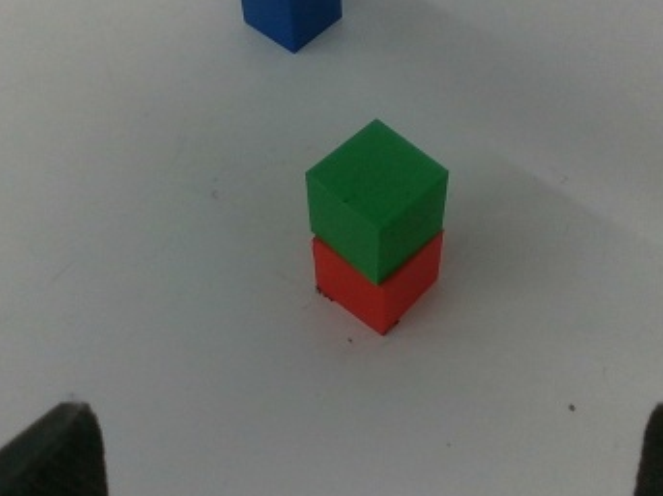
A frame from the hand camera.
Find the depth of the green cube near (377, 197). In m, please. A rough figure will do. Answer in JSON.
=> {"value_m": 0.40}
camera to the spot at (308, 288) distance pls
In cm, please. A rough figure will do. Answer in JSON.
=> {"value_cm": 49}
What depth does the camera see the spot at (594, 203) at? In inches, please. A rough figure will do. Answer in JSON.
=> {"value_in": 21}
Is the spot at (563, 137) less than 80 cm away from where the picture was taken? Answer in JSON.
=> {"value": true}
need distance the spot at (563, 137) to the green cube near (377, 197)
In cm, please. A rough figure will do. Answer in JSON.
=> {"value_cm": 20}
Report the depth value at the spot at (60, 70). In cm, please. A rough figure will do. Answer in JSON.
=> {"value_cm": 59}
